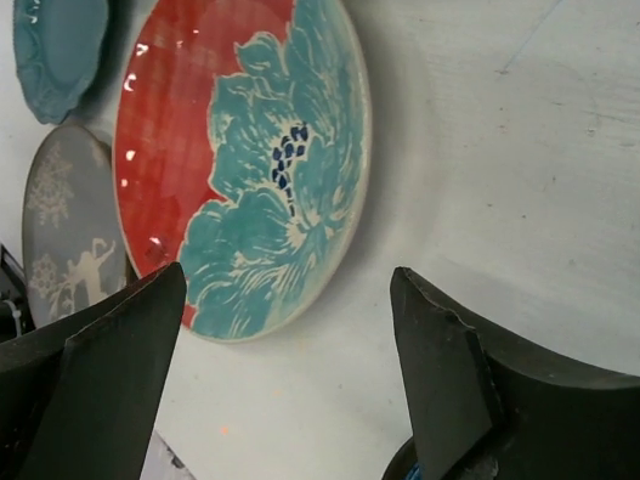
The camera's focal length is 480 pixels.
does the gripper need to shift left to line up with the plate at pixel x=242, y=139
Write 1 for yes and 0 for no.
1
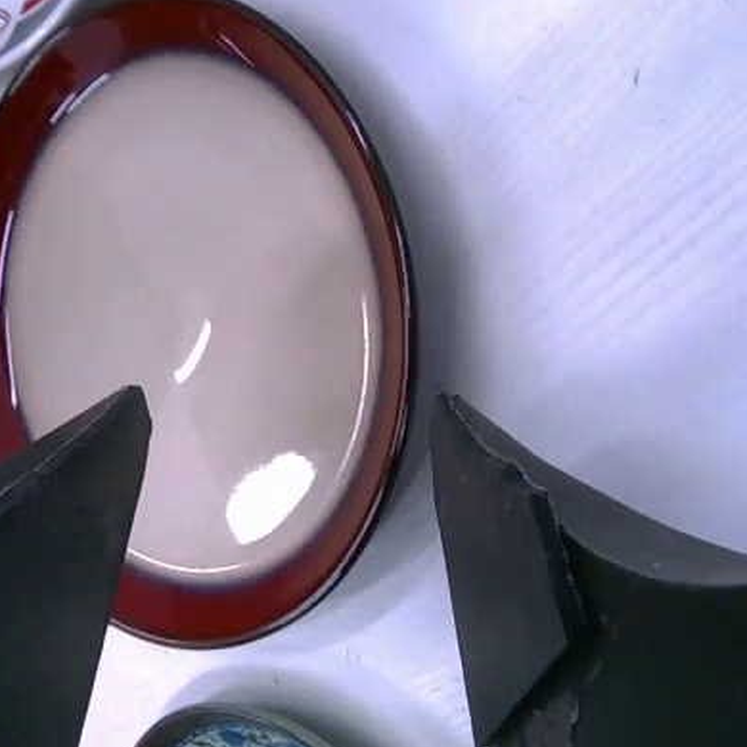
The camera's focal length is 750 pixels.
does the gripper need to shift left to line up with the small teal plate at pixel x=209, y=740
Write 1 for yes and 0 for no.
1
